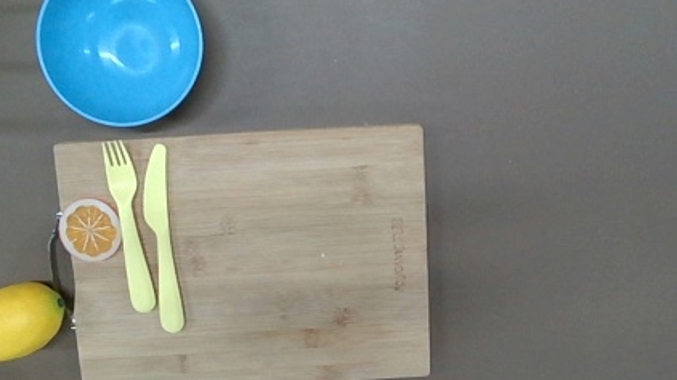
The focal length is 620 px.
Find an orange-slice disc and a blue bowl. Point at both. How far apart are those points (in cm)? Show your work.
Orange-slice disc: pixel (89, 231), depth ≈ 55.7 cm
Blue bowl: pixel (121, 42), depth ≈ 53.5 cm
Difference across the image ≈ 16.9 cm
Depth difference = 55.7 - 53.5 = 2.2 cm
Straight-line distance = √(difference across the image² + depth difference²) = √(16.9² + 2.2²) = 17.0 cm
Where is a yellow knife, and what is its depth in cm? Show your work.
Position in the image: (156, 183)
Edges: (151, 150), (171, 332)
Size in the image = √((171 - 151)² + (332 - 150)²) = 183 px
True size ≈ 16.9 cm
Distance = focal length · true size / size in the image = 620 · 16.9 / 183 = 57.3 cm
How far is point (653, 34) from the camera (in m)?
0.556
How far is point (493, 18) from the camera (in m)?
0.552
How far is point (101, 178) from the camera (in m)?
0.552
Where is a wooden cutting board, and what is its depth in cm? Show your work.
Position in the image: (299, 226)
Edges: (74, 266), (425, 251)
Size in the image = √((425 - 74)² + (266 - 251)²) = 351 px
True size ≈ 32.1 cm
Distance = focal length · true size / size in the image = 620 · 32.1 / 351 = 56.7 cm
